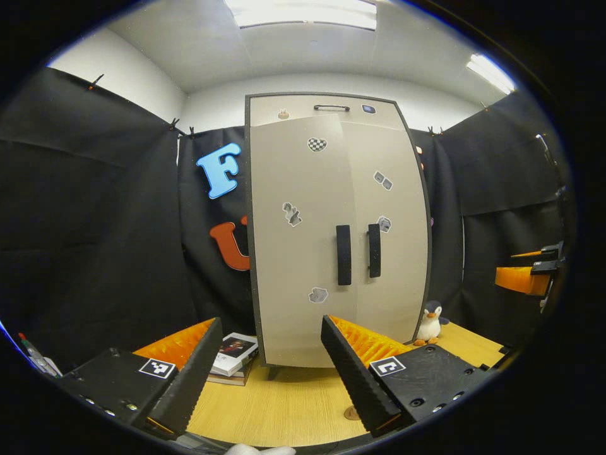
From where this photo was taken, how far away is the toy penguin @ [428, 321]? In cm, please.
Roughly 60.5 centimeters from the viewpoint.
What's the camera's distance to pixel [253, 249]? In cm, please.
Roughly 46.7 centimeters from the viewpoint.
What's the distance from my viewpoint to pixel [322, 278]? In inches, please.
17.1 inches, roughly.
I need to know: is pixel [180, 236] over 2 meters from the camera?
no
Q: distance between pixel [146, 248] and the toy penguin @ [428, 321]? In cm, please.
They're about 120.9 centimeters apart.
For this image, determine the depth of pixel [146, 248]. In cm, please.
Roughly 67.1 centimeters.
